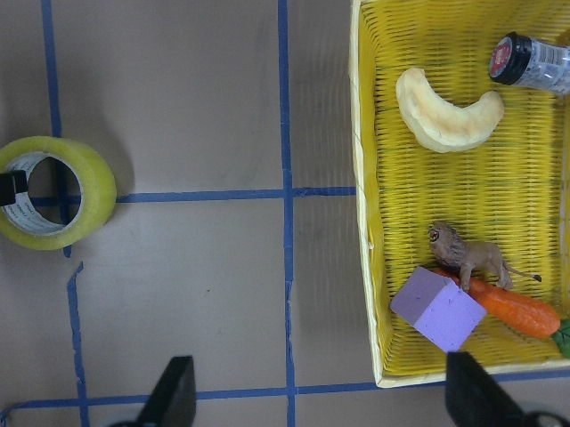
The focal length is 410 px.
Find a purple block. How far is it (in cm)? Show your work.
Location: (430, 302)
Edges: (419, 331), (456, 285)
Span in pixels = √((456 − 419)² + (331 − 285)²) = 59 px
Actual span ≈ 5.8 cm
Depth = focal length × actual span / span in pixels = 410 × 5.8 / 59 = 40.3 cm
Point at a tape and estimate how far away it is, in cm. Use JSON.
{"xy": [22, 224], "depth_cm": 40.7}
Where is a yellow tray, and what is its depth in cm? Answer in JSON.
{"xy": [500, 190], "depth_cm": 46.2}
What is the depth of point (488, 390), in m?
0.118
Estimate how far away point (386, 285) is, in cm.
46.1
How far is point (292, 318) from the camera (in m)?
0.476
